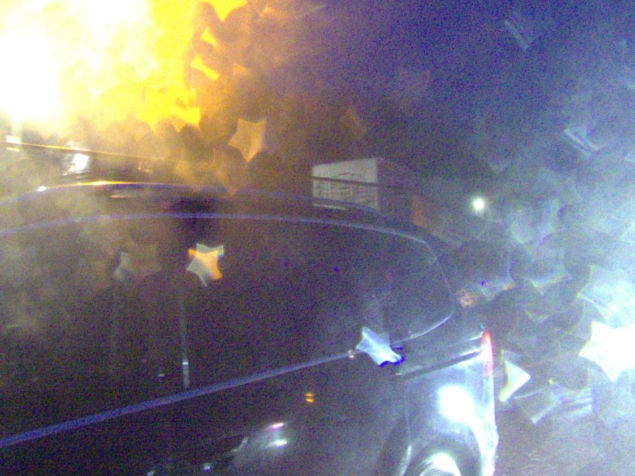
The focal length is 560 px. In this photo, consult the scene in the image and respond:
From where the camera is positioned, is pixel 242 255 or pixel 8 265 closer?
pixel 8 265

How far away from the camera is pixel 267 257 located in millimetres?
1951

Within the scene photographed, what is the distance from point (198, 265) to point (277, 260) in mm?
290

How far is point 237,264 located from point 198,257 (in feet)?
0.77

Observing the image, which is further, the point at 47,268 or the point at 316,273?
the point at 316,273

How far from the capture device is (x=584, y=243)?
6985 centimetres

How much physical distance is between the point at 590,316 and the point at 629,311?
6.51ft

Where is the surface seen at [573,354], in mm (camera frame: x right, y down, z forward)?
(3763, 1693, 9102)

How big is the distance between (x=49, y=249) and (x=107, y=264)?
26 centimetres

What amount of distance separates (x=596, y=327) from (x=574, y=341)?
1.66 m

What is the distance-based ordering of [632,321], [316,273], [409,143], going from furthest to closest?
[409,143], [632,321], [316,273]

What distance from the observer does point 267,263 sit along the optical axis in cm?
199

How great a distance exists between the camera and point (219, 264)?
70.7 inches

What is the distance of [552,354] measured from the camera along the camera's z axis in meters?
9.14

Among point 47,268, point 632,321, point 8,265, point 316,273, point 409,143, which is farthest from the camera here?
point 409,143

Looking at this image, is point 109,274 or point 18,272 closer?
point 18,272

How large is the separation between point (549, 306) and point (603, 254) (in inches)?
2243

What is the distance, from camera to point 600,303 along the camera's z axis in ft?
58.9

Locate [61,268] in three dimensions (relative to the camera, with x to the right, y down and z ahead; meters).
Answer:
(-0.68, 0.08, 1.41)

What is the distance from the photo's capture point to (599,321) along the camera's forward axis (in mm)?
12451

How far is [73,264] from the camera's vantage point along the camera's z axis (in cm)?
151

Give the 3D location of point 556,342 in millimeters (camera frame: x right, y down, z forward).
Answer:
(3734, 1611, 9651)

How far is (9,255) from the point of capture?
4.31ft
